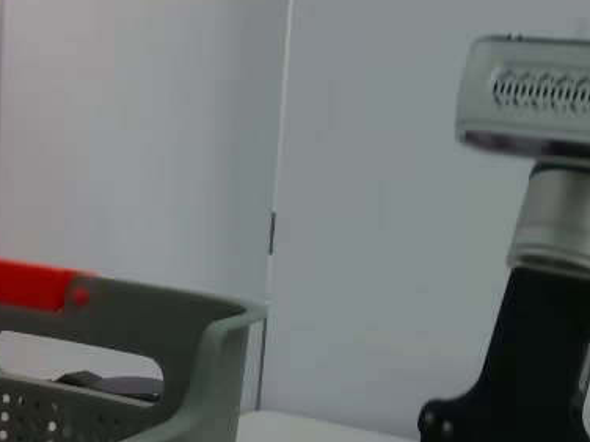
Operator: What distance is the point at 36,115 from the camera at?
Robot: It's roughly 0.652 m from the lens.
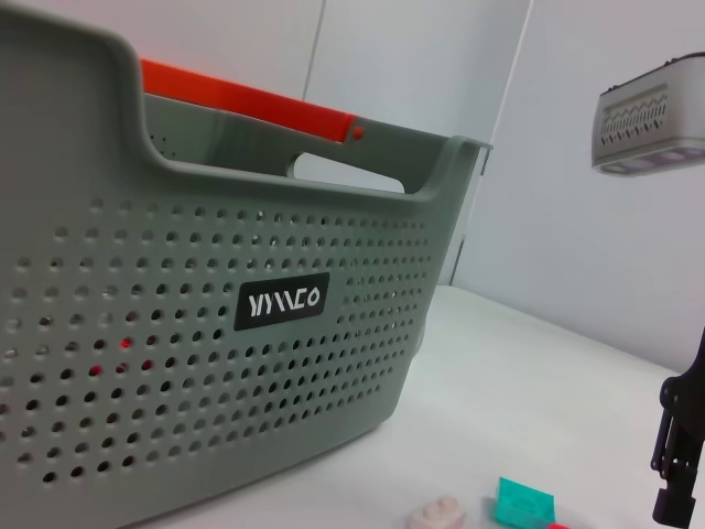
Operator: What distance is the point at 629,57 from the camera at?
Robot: It's roughly 0.816 m from the lens.
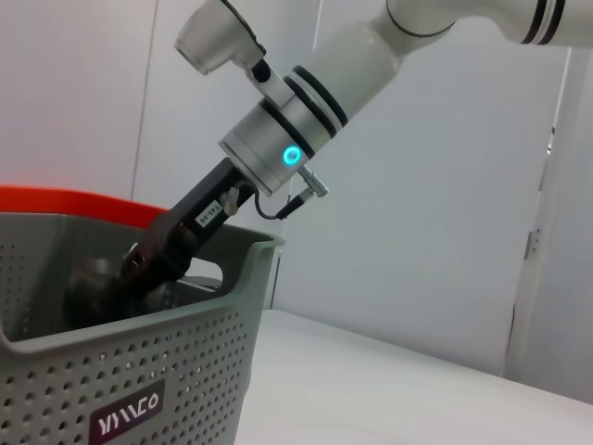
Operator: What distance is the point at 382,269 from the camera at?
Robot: It's roughly 0.921 m from the lens.
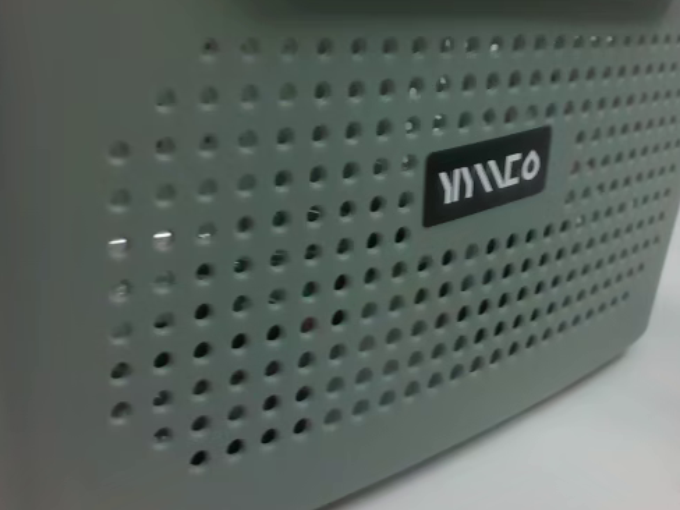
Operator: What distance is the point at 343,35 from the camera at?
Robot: It's roughly 0.200 m from the lens.
